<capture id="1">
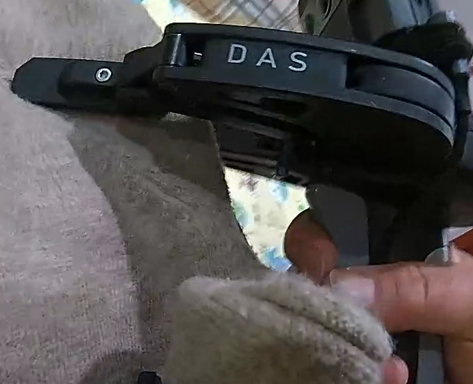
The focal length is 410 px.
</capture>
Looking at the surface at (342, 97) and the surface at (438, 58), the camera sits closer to the surface at (342, 97).
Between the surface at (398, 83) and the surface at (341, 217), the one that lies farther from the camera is the surface at (341, 217).
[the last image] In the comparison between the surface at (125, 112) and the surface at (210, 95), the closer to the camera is the surface at (210, 95).
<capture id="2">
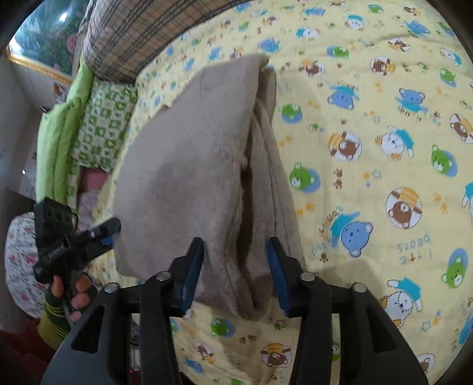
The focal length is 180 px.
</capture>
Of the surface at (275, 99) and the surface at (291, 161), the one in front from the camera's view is the surface at (291, 161).
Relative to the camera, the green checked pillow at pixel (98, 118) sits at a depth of 48.0 cm.
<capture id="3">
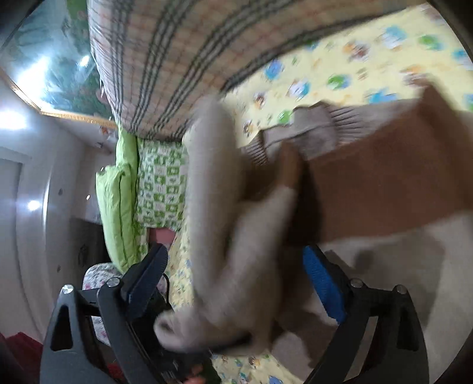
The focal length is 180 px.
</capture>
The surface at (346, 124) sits 13.1 cm from the camera.
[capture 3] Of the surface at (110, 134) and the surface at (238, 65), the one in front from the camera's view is the surface at (238, 65).
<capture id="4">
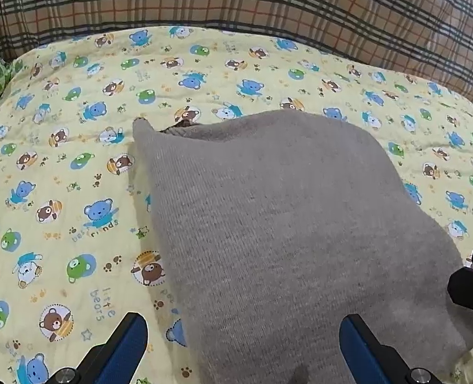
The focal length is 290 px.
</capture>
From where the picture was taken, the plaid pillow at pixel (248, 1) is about 39.7 cm away.
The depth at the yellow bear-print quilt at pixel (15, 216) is 23.8 cm.
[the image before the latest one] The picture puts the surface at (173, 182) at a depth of 65.3 cm.
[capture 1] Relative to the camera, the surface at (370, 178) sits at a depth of 12.9 cm.
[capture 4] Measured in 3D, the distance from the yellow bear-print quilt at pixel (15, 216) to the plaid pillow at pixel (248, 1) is 44.4 cm.
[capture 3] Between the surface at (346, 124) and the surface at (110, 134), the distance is 196.7 cm.
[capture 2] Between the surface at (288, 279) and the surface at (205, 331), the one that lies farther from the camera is the surface at (205, 331).
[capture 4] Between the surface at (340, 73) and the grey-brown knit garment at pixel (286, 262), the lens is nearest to the grey-brown knit garment at pixel (286, 262).
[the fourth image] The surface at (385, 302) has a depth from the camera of 15.5 cm.
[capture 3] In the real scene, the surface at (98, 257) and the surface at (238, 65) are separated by 351.1 cm, point to point.
